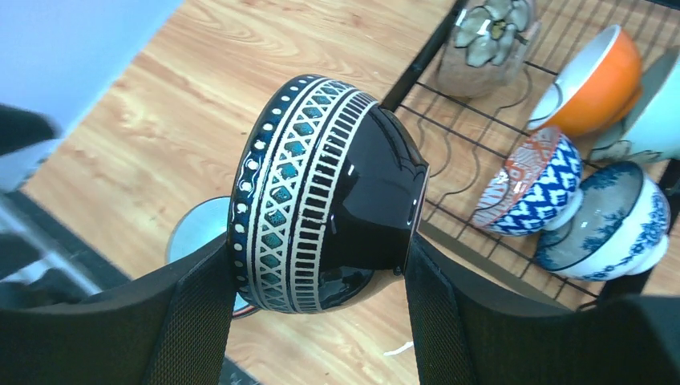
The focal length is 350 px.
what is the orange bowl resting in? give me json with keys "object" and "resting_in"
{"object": "orange bowl", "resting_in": "wire rack"}
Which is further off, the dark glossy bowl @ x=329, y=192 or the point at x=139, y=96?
the point at x=139, y=96
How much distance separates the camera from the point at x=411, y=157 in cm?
13.3 cm
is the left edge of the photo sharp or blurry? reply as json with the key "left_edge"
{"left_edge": "blurry"}
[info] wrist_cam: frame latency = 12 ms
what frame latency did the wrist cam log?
the wrist cam logged a frame latency of 12 ms.
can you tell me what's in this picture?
a gripper is holding a dark glossy bowl with a cream patterned band above a wooden surface, with more bowls sitting in a wire rack on the right.
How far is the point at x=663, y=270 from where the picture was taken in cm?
34.6 cm
